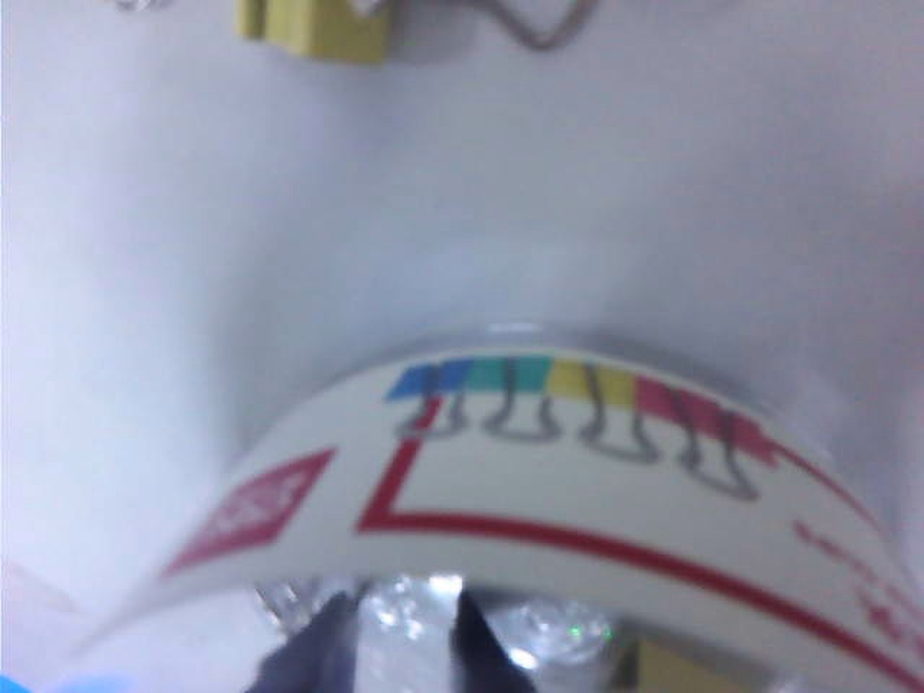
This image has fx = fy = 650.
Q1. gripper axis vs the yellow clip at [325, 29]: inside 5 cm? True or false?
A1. False.

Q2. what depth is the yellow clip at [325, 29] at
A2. Around 6.4 cm.

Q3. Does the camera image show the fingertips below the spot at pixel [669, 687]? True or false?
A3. False.

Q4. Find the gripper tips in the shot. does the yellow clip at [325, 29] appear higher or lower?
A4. Higher.

